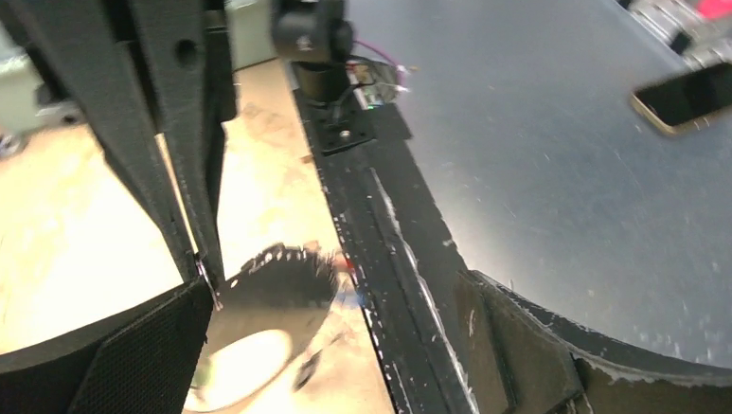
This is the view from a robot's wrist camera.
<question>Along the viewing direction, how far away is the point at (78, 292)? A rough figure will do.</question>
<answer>Estimated at 42 centimetres.</answer>
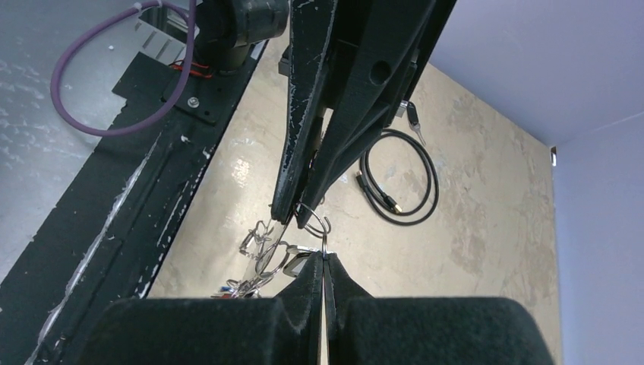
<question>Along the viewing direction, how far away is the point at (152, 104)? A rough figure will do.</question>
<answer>Estimated at 39 centimetres.</answer>
